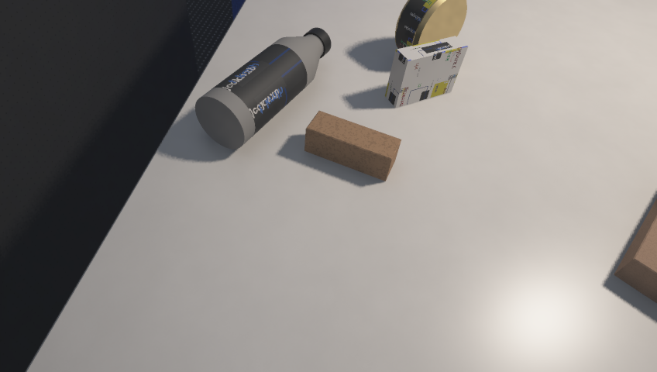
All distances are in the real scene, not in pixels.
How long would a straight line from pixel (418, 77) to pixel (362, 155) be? 11.9 cm
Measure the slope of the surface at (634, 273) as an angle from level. 90°
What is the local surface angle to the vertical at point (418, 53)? 89°
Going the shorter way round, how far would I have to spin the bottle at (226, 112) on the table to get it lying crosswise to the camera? 60°
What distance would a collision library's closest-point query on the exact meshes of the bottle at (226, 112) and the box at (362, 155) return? 3.4 cm
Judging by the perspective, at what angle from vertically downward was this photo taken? 41°
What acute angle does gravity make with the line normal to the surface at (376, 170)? 90°
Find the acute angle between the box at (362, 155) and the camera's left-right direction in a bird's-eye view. 24°
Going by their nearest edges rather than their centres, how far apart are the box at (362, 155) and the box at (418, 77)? 7.4 cm
